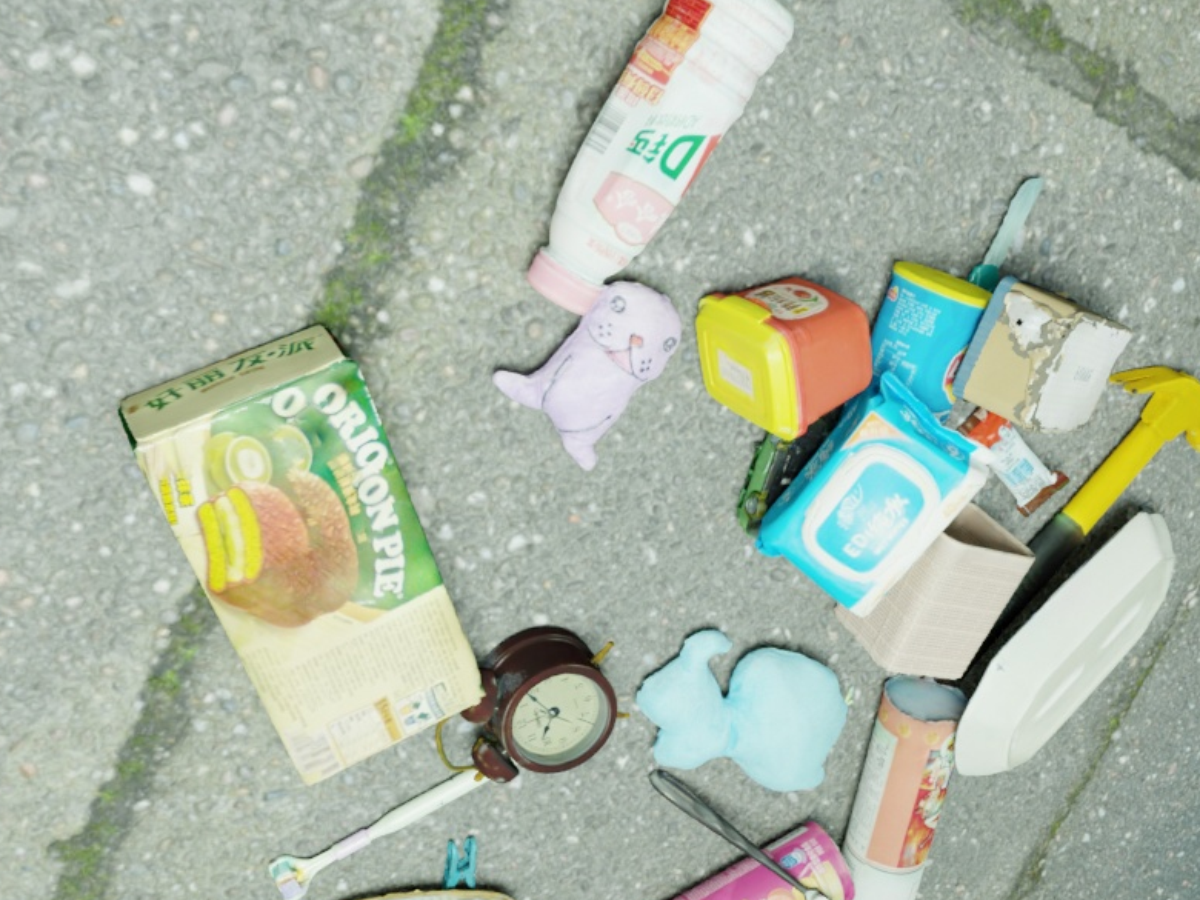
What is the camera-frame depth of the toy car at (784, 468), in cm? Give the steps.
Edge pixels: (839, 410), (746, 532)
Real span across the line of sight ≈ 10.0 cm
Span in the image = √((839 - 746)² + (532 - 410)²) = 153 px
Focal length ≈ 1410 px
Depth = focal length · real span / span in the image = 1410 · 10.0 / 153 = 92.2 cm
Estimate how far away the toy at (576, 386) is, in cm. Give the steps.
Edge pixels: (668, 298), (551, 422)
Real span across the line of sight ≈ 9.9 cm
Span in the image = √((668 - 551)² + (422 - 298)²) = 170 px
Depth = focal length · real span / span in the image = 1410 · 9.9 / 170 = 82.1 cm
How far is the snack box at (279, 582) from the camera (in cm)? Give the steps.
Edge pixels: (221, 358), (404, 740)
Real span across the line of sight ≈ 23.0 cm
Span in the image = √((404 - 221)² + (740 - 358)²) = 424 px
Depth = focal length · real span / span in the image = 1410 · 23.0 / 424 = 76.5 cm
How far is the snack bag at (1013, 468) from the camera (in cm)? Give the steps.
Edge pixels: (973, 411), (1048, 499)
Real span across the line of sight ≈ 8.5 cm
Span in the image = √((1048 - 973)² + (499 - 411)²) = 116 px
Depth = focal length · real span / span in the image = 1410 · 8.5 / 116 = 103.3 cm
